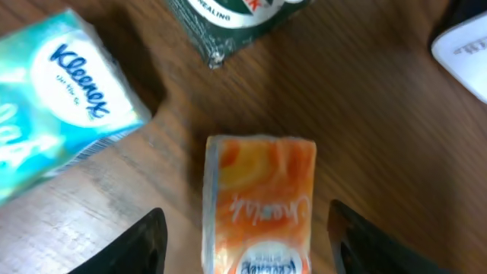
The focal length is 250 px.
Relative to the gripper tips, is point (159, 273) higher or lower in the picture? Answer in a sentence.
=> Point (159, 273) is lower in the picture.
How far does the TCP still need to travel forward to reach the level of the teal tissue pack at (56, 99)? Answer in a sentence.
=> Along the tool axis, the teal tissue pack at (56, 99) sits beyond the tool tip by 16 mm.
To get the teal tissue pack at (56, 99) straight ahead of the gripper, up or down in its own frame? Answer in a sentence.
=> In the gripper's own frame, the vertical direction toward the teal tissue pack at (56, 99) is up.
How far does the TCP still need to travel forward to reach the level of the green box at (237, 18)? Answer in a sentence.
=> Along the tool axis, the green box at (237, 18) sits beyond the tool tip by 55 mm.
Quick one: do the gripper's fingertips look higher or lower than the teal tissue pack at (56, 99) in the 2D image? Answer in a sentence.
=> In the 2D image, the gripper's fingertips appear lower than the teal tissue pack at (56, 99).
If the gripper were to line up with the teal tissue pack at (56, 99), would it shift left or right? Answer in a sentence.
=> In the photo, the teal tissue pack at (56, 99) is found to the left of the gripper.
